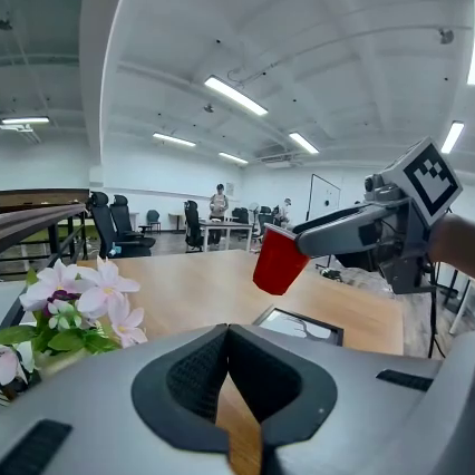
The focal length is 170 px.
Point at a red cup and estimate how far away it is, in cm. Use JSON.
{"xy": [281, 260], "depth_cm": 18.5}
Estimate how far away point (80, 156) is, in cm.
363.9
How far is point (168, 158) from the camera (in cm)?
526.3
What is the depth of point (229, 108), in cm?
320.3
